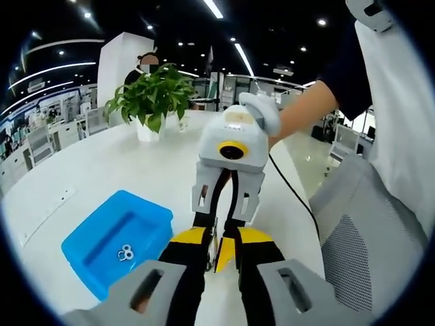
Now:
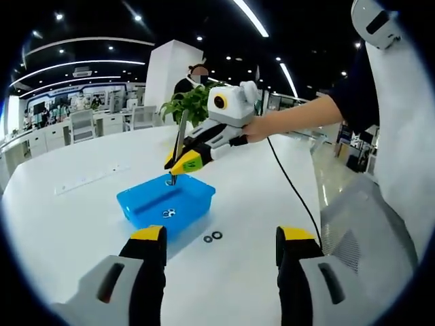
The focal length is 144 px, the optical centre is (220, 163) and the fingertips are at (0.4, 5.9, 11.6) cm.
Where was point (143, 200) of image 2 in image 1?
[91, 242]
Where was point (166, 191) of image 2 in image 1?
[116, 221]
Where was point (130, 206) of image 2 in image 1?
[77, 256]
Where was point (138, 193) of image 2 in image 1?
[85, 232]
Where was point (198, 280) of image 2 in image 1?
out of view
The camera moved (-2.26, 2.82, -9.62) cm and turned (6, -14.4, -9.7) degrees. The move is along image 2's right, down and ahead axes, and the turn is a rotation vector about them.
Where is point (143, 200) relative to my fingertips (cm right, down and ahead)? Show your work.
Same point in image 1: (91, 242)
Lens distortion: too large to triangulate
Estimated depth ≈ 26.6 cm
Right of the camera ≈ -16.4 cm
Down from the camera ≈ 7.8 cm
From the fingertips = (right, down, depth) − fingertips = (-16.4, 7.8, 26.6) − (0.4, 5.9, 11.6) = (-16.8, 1.9, 15.0) cm
Between the fingers? no
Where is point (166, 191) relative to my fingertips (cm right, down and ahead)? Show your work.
Same point in image 1: (116, 221)
Lens distortion: too large to triangulate
Estimated depth ≈ 31.8 cm
Right of the camera ≈ -12.8 cm
Down from the camera ≈ 6.6 cm
From the fingertips = (right, down, depth) − fingertips = (-12.8, 6.6, 31.8) − (0.4, 5.9, 11.6) = (-13.2, 0.7, 20.2) cm
Between the fingers? no
